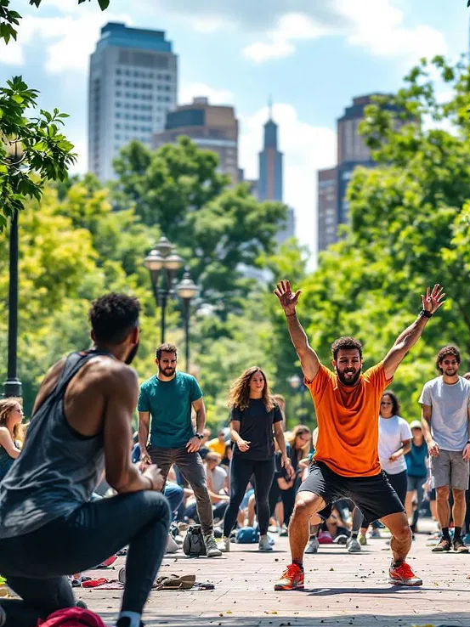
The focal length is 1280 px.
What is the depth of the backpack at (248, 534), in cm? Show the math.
Opposite edges: (235, 535), (258, 535)
Physical size ~ 29.1 cm
Apparent size = 258 - 235 = 23 px
Distance from the camera = focal length * physical size / apparent size = 1280 * 29.1 / 23 = 1619.5 cm
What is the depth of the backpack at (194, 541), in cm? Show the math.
Opposite edges: (194, 524), (194, 557)
Physical size ~ 35.1 cm
Apparent size = 557 - 524 = 33 px
Distance from the camera = focal length * physical size / apparent size = 1280 * 35.1 / 33 = 1361.5 cm
